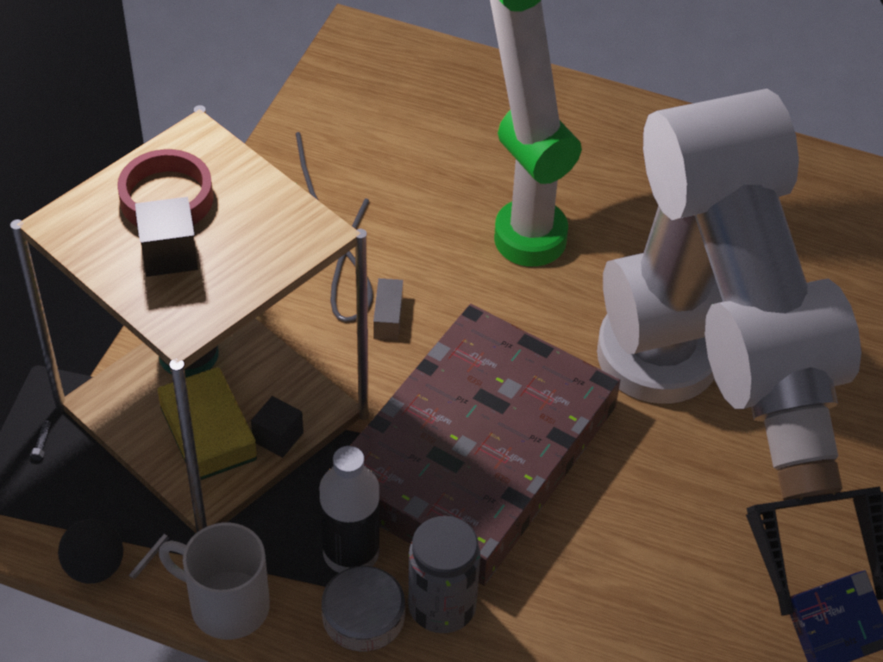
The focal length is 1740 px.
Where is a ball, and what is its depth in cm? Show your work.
Position in the image: (90, 551)
Endpoints: (58, 551), (122, 551)
Apparent span = 122 - 58 = 64 px
True span ≈ 6.5 cm
Depth = focal length · true span / apparent span = 1740 · 6.5 / 64 = 176.7 cm
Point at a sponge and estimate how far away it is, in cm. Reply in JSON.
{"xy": [211, 423], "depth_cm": 189.0}
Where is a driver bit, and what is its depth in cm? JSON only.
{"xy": [147, 557], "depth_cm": 183.2}
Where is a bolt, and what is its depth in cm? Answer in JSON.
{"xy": [40, 442], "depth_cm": 191.9}
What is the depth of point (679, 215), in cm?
169.3
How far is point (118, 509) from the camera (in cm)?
187.7
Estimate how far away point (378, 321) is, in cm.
201.1
